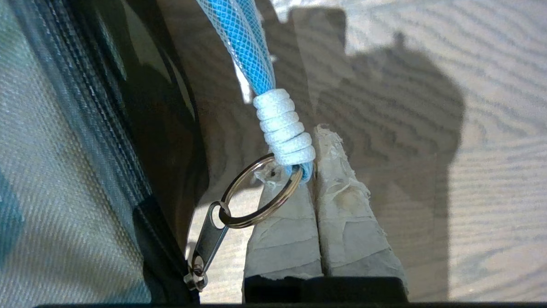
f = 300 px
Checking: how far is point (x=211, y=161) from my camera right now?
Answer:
Around 26 cm.
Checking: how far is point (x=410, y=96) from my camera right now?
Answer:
Around 25 cm.
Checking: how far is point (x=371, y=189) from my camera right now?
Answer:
Around 28 cm.
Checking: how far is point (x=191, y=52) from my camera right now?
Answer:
Around 23 cm.
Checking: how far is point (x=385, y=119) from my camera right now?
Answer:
Around 26 cm.
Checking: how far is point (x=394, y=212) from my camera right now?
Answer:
Around 29 cm.
